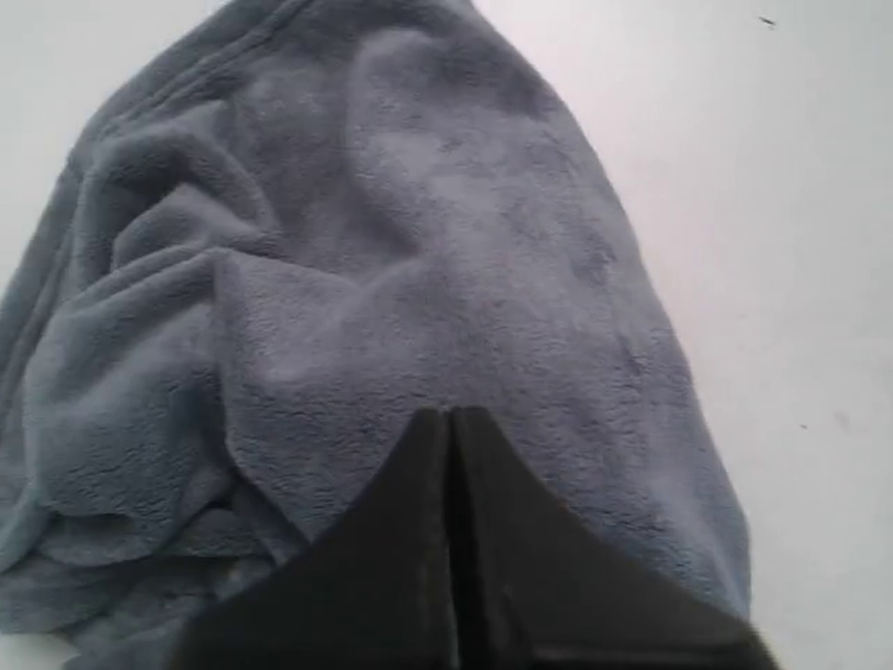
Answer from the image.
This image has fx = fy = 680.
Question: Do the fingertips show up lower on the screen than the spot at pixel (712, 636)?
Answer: no

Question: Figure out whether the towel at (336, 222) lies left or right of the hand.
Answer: left

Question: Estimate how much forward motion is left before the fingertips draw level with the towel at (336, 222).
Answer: 17.0 cm

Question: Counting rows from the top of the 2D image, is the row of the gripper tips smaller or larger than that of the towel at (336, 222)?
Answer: larger

